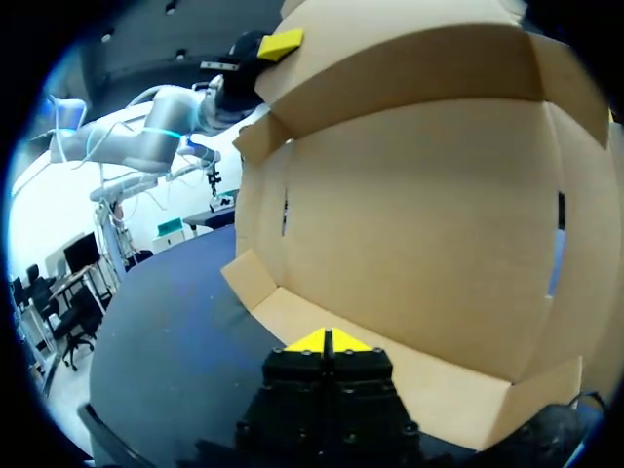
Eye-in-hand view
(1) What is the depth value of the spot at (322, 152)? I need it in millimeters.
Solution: 152 millimeters
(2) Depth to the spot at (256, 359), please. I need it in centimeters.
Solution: 11.5 centimeters
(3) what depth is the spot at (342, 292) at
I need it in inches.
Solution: 5.6 inches
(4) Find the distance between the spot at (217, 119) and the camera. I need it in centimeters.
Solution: 24.5 centimeters
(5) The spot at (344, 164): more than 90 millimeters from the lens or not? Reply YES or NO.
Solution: YES
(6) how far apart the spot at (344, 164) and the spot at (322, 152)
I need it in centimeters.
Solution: 2.9 centimeters
